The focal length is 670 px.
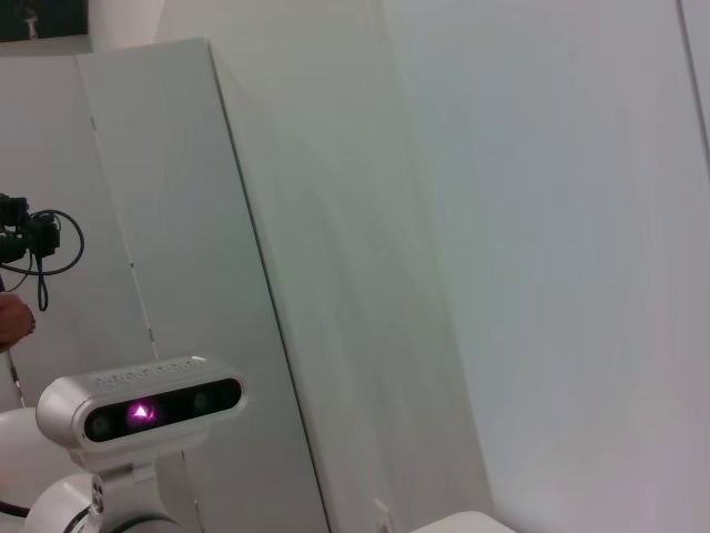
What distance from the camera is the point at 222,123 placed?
1.90 metres

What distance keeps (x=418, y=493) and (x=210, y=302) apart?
0.84 m

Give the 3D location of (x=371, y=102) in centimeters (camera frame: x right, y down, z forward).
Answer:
(1.5, -29.4, 119.3)

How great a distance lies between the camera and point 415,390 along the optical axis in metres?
1.30

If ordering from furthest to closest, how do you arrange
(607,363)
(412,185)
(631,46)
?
(412,185), (607,363), (631,46)

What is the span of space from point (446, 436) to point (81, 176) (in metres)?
1.20

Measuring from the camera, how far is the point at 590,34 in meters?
0.52

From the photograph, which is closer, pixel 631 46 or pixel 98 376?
pixel 98 376

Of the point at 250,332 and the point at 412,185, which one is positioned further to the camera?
the point at 250,332

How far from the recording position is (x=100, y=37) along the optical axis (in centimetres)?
368.2

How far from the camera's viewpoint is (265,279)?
1965 mm

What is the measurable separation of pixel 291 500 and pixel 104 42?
2.73 m

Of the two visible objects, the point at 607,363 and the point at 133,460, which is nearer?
the point at 133,460

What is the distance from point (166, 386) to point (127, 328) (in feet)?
5.34

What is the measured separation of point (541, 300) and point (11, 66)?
1.62m

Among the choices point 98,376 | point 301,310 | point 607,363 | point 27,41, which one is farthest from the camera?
point 27,41

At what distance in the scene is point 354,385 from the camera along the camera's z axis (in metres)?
1.58

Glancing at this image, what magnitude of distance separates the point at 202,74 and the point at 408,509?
1262mm

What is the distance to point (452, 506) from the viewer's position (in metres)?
1.28

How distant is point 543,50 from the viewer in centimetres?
56.4

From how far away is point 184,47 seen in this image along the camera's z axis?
1.86m

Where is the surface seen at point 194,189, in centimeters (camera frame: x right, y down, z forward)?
(-47.1, -22.2, 188.8)

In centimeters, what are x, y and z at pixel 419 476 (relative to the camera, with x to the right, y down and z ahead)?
(11.7, 42.5, 137.6)
